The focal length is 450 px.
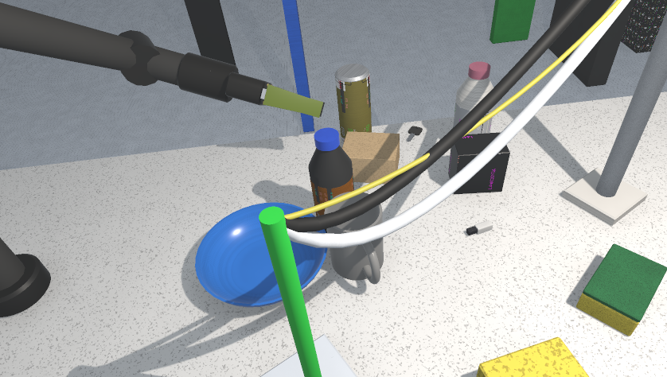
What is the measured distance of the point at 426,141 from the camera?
76.4 cm

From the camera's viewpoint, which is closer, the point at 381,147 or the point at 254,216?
the point at 254,216

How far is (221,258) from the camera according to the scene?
1.960 ft

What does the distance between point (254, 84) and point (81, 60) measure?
21.9 centimetres

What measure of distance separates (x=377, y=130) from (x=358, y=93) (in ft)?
0.410

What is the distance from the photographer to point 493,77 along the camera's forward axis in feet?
8.075

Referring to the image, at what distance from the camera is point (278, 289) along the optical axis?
1.845 feet

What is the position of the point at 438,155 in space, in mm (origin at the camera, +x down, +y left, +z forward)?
(-24, -78, 334)

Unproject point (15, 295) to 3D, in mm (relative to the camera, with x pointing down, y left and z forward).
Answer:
(132, 392, 557)

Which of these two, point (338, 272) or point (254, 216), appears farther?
point (254, 216)

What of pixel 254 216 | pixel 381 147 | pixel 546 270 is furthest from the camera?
pixel 381 147

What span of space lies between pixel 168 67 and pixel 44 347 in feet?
1.302

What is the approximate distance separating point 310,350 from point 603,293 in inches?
12.88

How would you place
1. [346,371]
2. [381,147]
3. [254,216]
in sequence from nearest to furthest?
[346,371], [254,216], [381,147]

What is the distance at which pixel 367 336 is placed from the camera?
0.508m

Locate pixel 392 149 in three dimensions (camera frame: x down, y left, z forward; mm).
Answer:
(-59, -89, 678)

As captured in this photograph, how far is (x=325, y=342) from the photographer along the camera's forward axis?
1.613 feet

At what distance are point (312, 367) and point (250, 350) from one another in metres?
0.145

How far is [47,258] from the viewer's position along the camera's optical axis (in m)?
0.643

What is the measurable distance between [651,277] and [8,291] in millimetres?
750

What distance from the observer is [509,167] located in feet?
2.288

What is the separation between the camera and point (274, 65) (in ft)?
9.198

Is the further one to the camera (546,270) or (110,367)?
(546,270)
